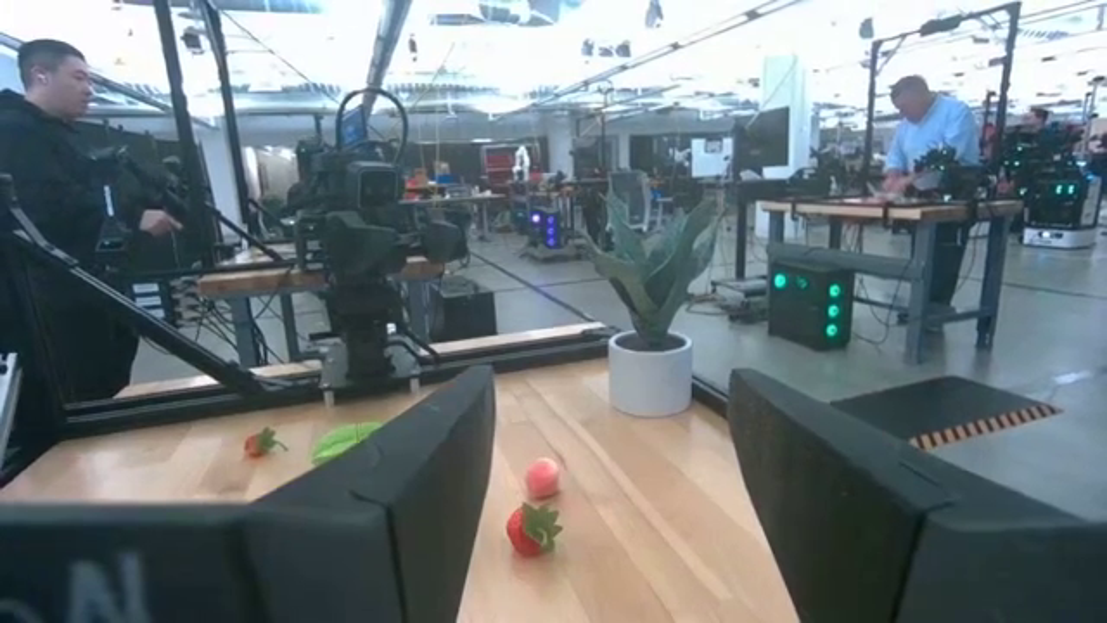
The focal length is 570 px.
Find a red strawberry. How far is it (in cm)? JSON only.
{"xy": [531, 521], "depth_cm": 40.1}
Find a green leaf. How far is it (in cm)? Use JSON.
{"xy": [336, 438], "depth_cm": 53.2}
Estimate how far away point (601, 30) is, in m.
5.128
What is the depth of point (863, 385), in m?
2.934
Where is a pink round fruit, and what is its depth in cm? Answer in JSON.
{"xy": [543, 469], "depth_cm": 48.0}
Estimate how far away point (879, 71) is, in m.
3.970
